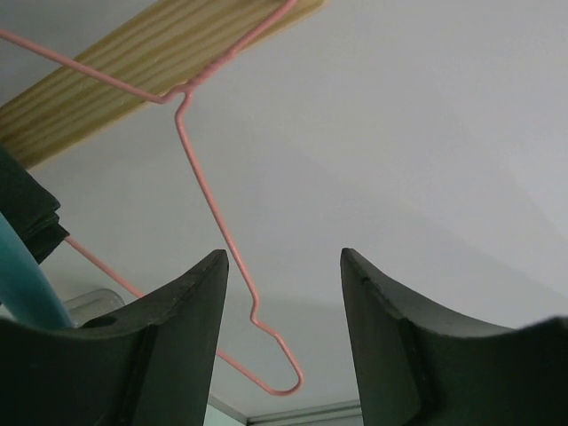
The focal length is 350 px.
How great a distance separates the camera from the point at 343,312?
1.966 ft

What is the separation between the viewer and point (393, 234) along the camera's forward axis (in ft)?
1.553

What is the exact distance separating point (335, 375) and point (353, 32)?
2.316ft

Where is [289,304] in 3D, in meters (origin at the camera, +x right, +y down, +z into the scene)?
(0.005, 0.151, 0.589)

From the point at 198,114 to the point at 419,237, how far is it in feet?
1.072

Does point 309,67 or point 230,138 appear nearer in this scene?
point 309,67

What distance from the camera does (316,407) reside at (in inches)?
35.38

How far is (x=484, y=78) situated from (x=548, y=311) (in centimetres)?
46.4

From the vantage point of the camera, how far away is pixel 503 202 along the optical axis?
0.435m

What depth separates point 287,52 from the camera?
0.327 meters

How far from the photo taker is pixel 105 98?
0.760 ft

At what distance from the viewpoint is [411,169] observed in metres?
0.406

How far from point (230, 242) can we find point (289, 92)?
0.745 feet

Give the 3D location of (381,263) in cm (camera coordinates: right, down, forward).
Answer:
(13.9, 7.0, 51.0)

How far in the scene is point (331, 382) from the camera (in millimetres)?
802

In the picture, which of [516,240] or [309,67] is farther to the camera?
[516,240]

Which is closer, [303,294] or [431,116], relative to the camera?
[431,116]

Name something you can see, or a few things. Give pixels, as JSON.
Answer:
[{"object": "thin pink wire hanger", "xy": [209, 199]}]
